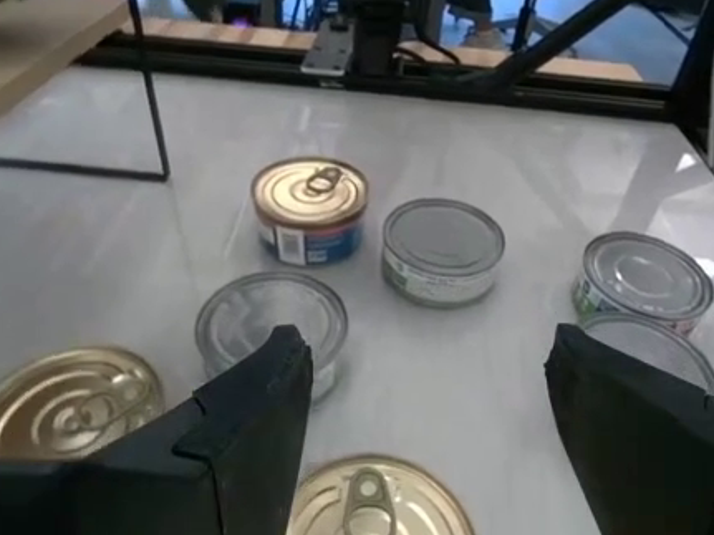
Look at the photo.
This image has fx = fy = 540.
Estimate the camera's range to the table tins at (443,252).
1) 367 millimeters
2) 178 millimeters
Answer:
1) 367 millimeters
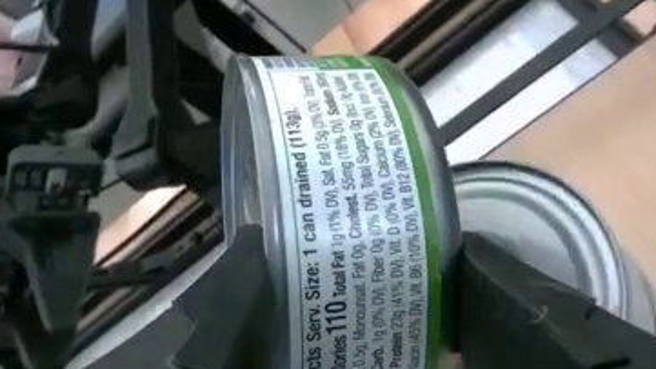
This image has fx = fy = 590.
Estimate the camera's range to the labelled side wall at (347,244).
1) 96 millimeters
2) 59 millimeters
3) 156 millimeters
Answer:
1) 96 millimeters
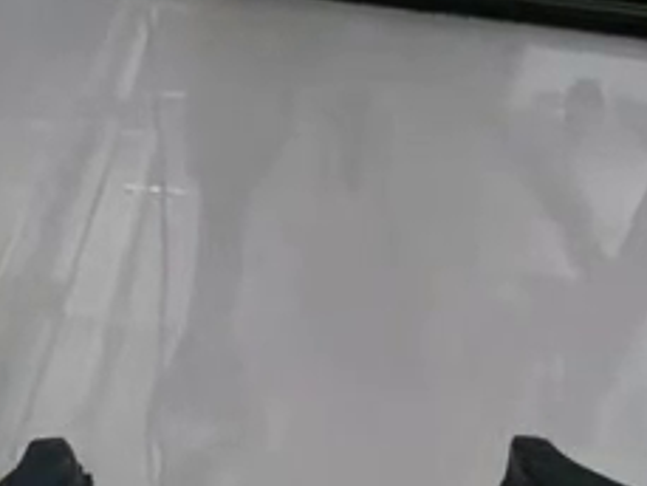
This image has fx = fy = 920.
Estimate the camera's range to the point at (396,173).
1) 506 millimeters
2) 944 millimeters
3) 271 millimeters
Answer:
1) 506 millimeters
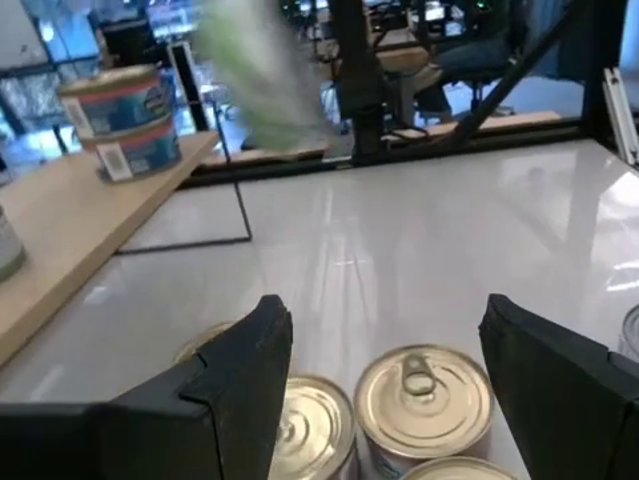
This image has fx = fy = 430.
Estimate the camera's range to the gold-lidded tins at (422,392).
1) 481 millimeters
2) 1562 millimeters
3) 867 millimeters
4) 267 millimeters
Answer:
4) 267 millimeters
